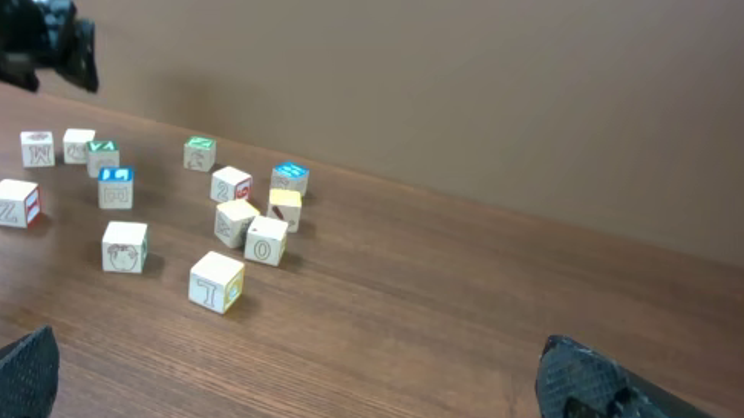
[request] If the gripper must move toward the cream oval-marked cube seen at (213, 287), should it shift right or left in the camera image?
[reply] left
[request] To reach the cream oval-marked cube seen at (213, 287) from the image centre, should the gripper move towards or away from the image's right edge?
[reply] away from
